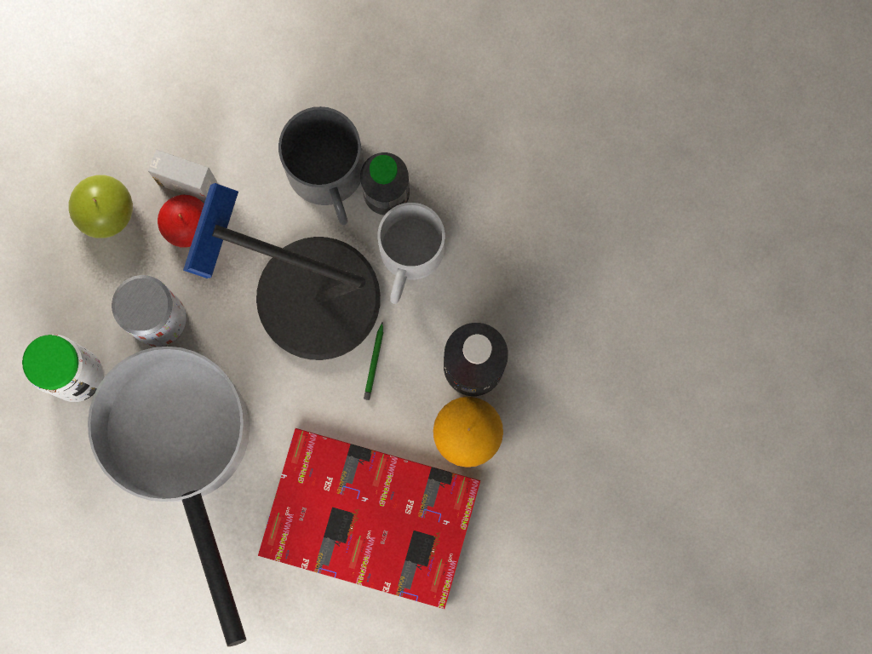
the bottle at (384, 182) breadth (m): 0.05
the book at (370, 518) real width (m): 0.15
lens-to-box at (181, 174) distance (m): 2.05
